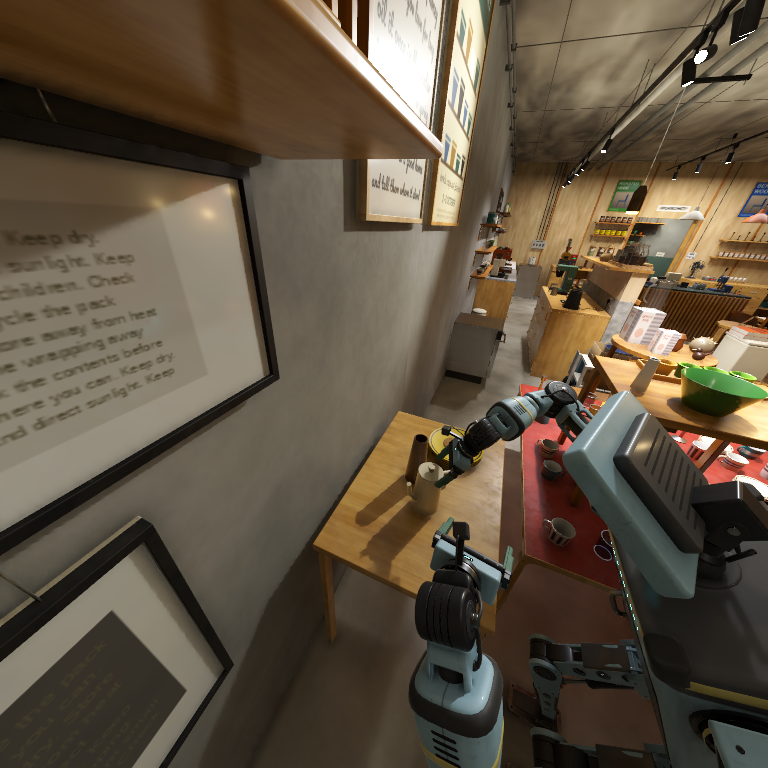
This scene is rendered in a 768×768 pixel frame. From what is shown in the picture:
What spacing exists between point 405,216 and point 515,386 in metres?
2.965

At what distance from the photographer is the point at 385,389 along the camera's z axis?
1433 millimetres

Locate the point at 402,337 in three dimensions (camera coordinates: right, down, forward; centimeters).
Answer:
(9.8, -24.7, 149.3)

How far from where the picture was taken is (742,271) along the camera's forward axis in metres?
6.518

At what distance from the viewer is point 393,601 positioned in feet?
4.745

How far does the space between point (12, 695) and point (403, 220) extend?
4.168 ft

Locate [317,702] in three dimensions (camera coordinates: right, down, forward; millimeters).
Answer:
(-267, 1280, 1131)

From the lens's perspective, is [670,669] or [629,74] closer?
[670,669]

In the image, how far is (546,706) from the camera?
3.409 feet

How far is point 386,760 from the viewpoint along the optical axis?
3.344 feet

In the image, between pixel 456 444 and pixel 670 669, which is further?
pixel 456 444

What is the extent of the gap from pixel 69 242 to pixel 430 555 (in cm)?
100.3

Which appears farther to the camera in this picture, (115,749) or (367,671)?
(367,671)

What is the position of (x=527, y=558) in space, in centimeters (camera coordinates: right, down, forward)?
(50.7, 61.7, 99.5)

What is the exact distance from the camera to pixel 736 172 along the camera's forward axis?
5920mm

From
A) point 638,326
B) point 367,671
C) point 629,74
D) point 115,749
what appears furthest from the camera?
point 629,74

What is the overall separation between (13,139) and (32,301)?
12.7 cm

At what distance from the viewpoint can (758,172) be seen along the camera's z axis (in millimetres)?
5813

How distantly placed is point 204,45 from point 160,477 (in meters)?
0.504

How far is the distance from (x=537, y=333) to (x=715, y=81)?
8.599 feet

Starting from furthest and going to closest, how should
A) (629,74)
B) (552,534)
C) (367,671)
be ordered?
1. (629,74)
2. (367,671)
3. (552,534)

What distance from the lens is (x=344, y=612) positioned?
139.4 cm

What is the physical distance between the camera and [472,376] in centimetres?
347.7
